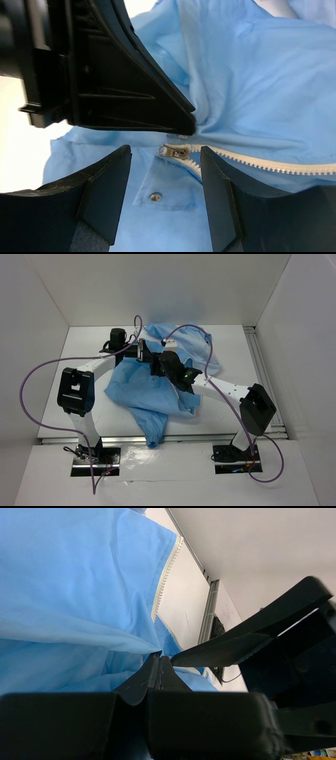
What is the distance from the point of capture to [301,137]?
0.17 metres

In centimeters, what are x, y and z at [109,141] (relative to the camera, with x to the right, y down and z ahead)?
(-9.4, 2.5, 30.4)

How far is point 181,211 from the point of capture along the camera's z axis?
0.785ft

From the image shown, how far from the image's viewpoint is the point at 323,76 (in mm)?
167

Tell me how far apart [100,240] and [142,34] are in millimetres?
302

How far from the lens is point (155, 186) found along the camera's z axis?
0.649ft

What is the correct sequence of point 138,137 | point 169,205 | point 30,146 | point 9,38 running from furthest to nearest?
point 30,146, point 138,137, point 169,205, point 9,38

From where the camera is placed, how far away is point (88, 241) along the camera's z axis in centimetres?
7.9

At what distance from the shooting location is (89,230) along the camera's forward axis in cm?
7.8

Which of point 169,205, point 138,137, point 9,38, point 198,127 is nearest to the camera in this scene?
point 9,38

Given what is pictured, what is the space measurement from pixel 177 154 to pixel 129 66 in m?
0.08

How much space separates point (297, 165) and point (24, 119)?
1.676 ft

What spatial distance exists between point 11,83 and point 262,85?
0.56 meters

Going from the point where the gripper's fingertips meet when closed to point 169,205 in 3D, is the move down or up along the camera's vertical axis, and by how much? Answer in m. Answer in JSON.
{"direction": "down", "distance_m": 0.066}

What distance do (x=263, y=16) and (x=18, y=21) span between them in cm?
26.0

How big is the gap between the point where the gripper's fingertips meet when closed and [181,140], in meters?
0.03

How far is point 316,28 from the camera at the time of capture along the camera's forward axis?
0.20 metres

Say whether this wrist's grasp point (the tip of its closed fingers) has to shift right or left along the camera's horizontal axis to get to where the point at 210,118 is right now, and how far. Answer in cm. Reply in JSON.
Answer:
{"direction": "right", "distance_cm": 3.6}

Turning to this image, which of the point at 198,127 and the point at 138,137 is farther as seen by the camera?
the point at 138,137

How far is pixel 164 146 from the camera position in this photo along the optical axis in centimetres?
17.6

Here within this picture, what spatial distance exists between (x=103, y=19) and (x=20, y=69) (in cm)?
5.5

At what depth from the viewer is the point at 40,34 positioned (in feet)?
0.36

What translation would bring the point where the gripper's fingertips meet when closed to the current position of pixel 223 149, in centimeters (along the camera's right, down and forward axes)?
(4.9, 0.3, 2.7)

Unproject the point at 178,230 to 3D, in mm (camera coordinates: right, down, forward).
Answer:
(6, 122, 235)

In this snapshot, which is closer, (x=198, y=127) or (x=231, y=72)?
(x=198, y=127)

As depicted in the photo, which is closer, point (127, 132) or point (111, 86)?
point (111, 86)

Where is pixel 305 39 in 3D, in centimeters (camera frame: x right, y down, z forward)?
(12.5, -8.0, 19.2)
